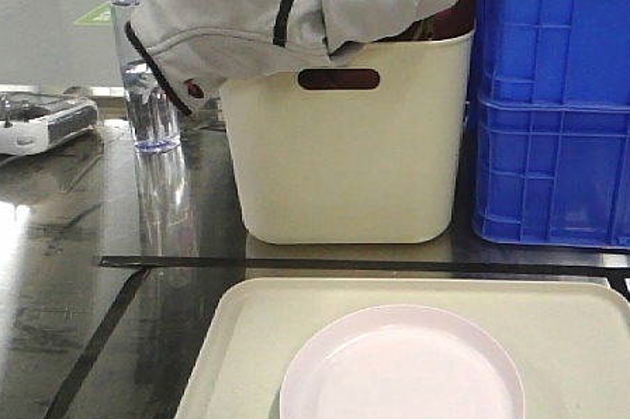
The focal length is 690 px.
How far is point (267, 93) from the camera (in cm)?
64.5
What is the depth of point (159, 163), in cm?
91.4
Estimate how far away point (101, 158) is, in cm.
92.8
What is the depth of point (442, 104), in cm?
66.2
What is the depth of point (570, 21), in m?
0.63
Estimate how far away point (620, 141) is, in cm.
67.6
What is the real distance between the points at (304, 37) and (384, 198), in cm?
22.9
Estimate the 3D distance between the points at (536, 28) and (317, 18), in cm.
21.4
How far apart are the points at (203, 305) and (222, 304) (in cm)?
2.3
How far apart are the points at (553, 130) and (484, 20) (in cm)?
12.6
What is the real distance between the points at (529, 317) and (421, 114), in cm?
21.3
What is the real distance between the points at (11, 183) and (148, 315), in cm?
34.9
